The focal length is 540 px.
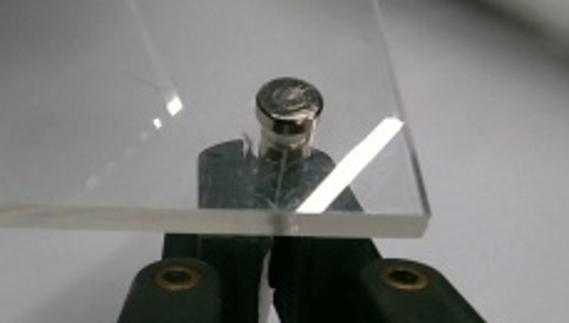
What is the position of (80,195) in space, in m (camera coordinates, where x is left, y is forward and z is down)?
(0.049, 0.124, 0.008)

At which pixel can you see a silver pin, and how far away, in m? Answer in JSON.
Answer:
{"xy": [289, 110], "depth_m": 0.080}

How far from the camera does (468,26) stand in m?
0.281

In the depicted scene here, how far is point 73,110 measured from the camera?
0.135 meters

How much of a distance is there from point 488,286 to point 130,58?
12.9 centimetres

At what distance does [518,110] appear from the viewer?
244mm

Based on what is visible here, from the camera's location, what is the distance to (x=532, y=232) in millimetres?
196

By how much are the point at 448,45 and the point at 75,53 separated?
17.6 cm

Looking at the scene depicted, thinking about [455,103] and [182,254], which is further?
[455,103]

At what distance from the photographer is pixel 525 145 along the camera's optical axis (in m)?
0.229

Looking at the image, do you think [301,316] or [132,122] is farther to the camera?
[132,122]

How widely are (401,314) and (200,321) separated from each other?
24mm

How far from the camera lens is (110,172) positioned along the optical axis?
0.416 ft

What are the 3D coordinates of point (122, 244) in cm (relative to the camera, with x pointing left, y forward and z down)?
(4.3, 13.8, 2.2)

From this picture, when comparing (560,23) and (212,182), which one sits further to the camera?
(560,23)

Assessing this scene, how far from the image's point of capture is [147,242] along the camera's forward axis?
0.141m

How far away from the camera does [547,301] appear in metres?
0.177
